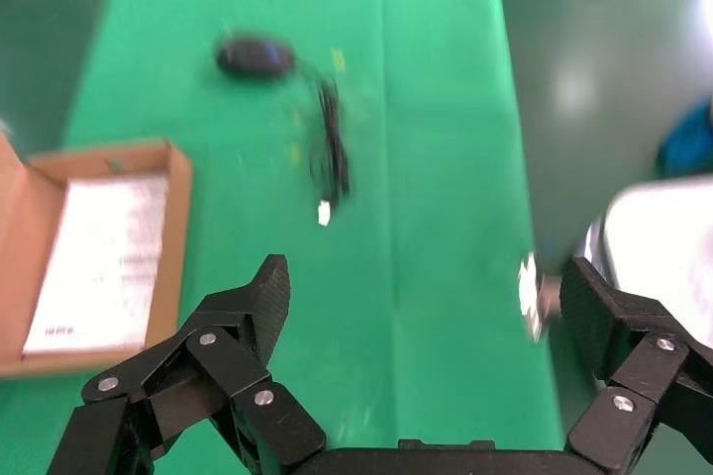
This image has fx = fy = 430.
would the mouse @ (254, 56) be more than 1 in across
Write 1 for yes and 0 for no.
1
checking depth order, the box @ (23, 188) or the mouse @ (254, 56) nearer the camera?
the box
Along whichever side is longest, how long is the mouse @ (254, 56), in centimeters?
9.8 cm
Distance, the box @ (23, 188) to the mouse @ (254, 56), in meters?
0.300 m
